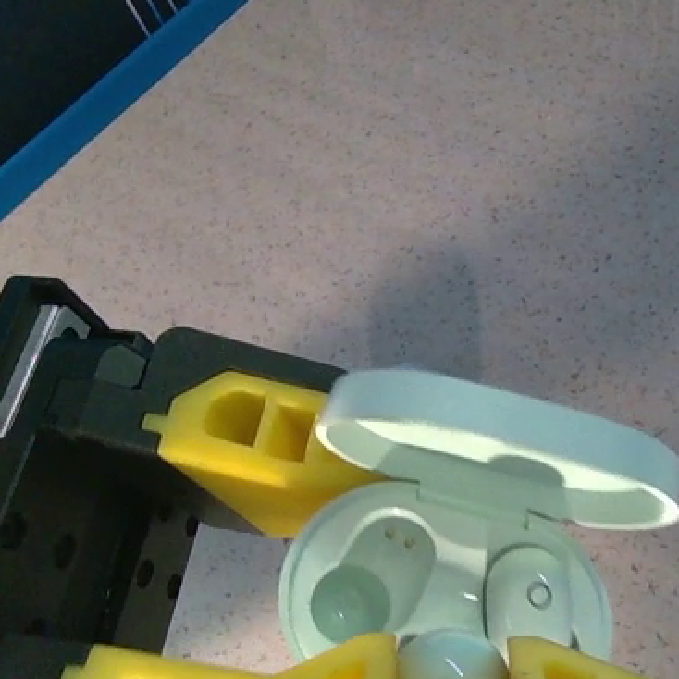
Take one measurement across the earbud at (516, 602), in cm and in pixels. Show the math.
Real span ≈ 1.5 cm
Endpoints: (486, 604), (571, 600)
Span in pixels = √((571 - 486)² + (604 - 600)²) = 85 px
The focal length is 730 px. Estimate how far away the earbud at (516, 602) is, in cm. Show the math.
Depth = focal length · real span / span in pixels = 730 · 1.5 / 85 = 12.9 cm
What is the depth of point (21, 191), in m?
0.588
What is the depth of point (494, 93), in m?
0.523
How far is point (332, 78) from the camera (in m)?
0.568
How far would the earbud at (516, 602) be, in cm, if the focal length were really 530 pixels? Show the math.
Depth = focal length · real span / span in pixels = 530 · 1.5 / 85 = 9.4 cm
